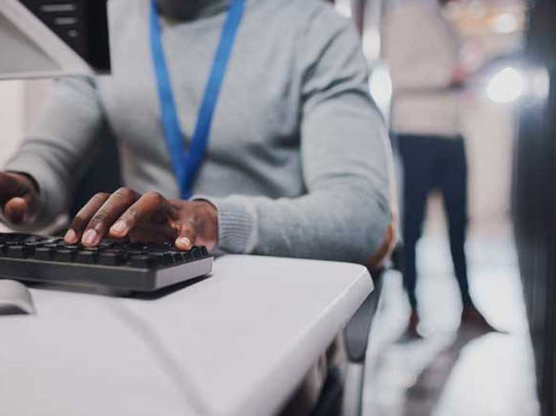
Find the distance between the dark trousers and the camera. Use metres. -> 4.65 meters
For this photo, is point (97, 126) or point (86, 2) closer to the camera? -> Point (86, 2)
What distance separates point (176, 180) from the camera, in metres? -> 2.15 meters
